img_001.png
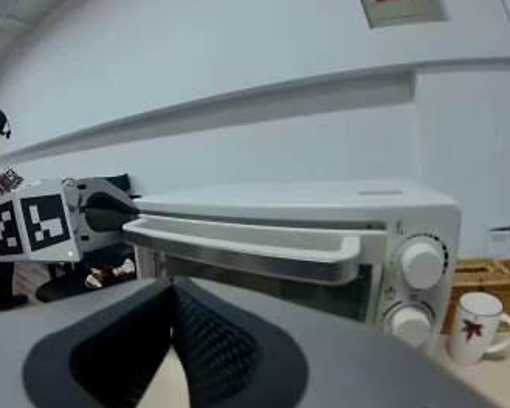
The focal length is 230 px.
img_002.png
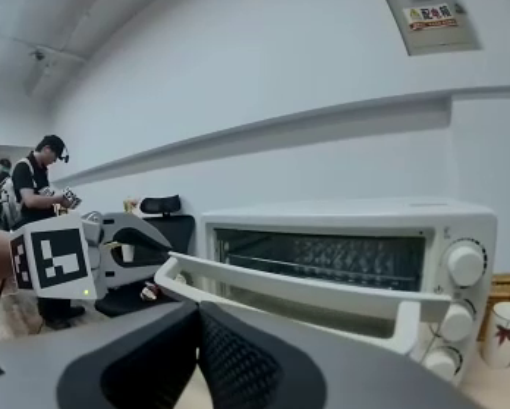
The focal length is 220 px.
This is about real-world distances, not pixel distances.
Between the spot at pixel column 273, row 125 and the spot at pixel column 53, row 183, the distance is 12.2 feet.
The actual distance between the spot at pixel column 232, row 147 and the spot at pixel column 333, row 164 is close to 2.2 feet.
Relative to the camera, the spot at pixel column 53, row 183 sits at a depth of 8.9 feet.
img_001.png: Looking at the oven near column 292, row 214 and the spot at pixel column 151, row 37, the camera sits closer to the oven near column 292, row 214.
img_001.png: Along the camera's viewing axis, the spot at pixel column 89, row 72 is 4.5 feet out.
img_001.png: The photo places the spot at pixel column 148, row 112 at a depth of 4.4 feet.
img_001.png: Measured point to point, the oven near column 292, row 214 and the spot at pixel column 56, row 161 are 8.4 feet apart.
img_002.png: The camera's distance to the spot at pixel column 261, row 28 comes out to 4.0 feet.
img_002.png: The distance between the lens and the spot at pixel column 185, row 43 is 4.8 feet.
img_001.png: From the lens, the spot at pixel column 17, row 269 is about 5.9 feet away.
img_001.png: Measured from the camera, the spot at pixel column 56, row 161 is 5.8 feet away.
